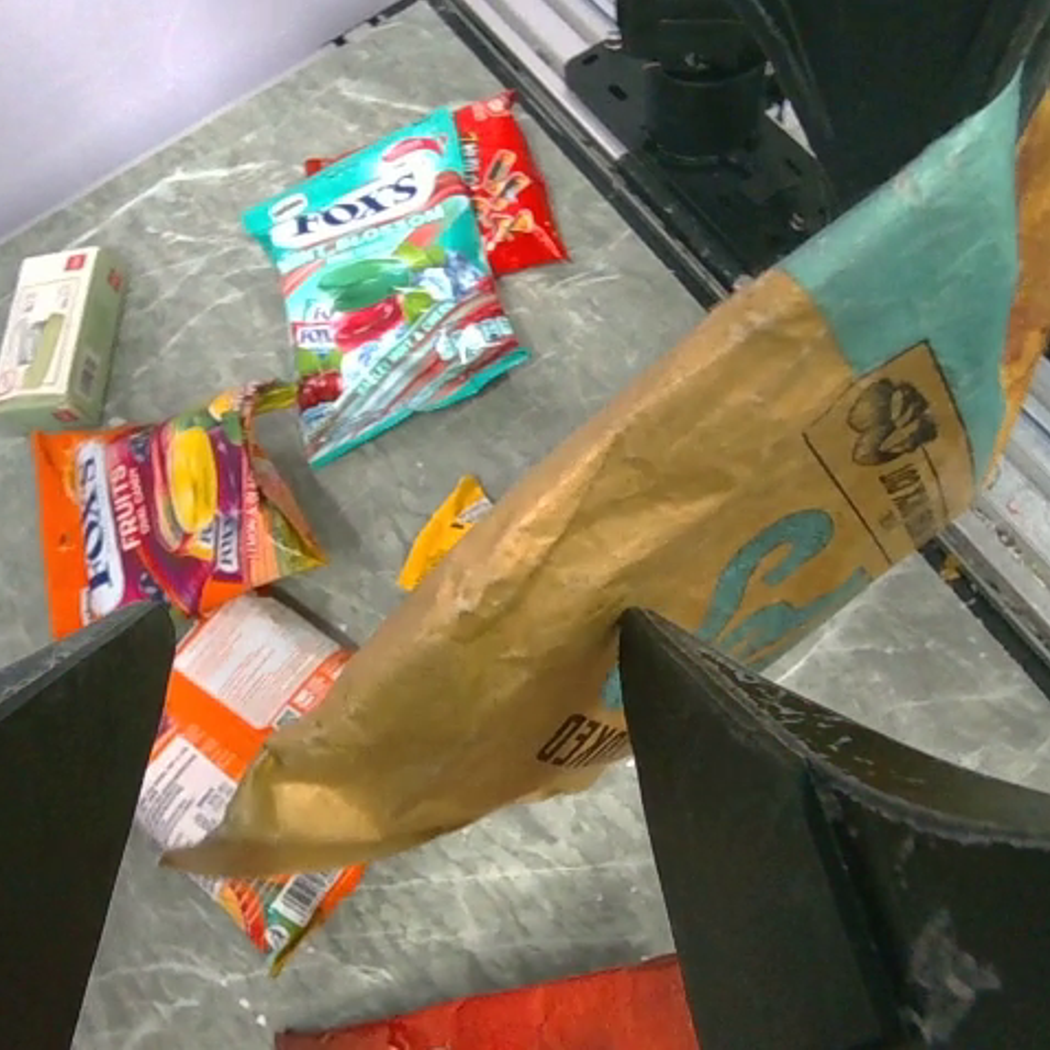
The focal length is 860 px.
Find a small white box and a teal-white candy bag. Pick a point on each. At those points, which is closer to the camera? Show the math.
Small white box: pixel (58, 330), depth ~ 50.9 cm
Teal-white candy bag: pixel (387, 282), depth ~ 45.7 cm
Depths: 45.7 < 50.9
Closer to the camera: teal-white candy bag
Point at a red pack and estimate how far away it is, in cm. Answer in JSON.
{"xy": [506, 183], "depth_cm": 48.1}
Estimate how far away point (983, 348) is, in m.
0.12
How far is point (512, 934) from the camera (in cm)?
36.7
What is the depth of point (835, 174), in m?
0.12
